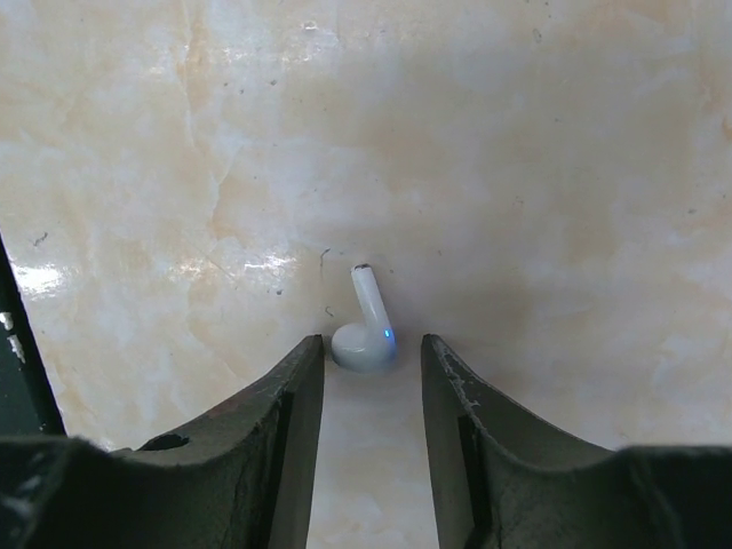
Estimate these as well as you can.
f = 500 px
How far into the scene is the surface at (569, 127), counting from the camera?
about 12.8 cm
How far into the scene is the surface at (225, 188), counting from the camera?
about 13.8 cm
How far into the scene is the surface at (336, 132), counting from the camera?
about 13.1 cm
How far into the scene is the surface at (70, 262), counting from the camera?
about 14.7 cm
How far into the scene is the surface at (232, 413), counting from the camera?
about 8.8 cm
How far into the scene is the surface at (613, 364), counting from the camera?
about 15.0 cm
